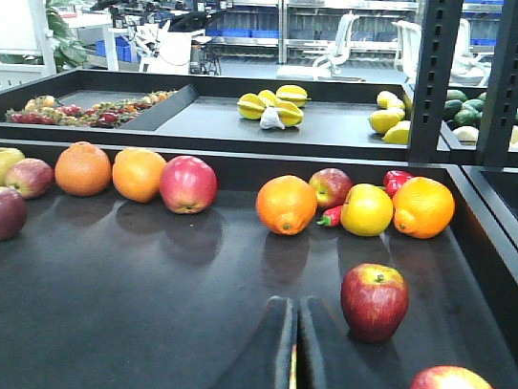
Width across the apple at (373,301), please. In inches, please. 2.8 inches
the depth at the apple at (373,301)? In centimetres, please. 49.3 centimetres
